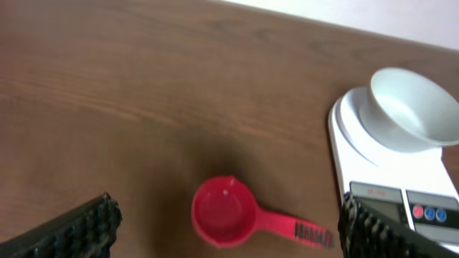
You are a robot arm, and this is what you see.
Which half of the photo could you skip when looking for the part of the scale near [399, 181], left or right?
Answer: left
Which answer, left or right, is the mistaken side of the gripper where the blue MODE button near [440, 211] sits in the camera view?
Answer: left
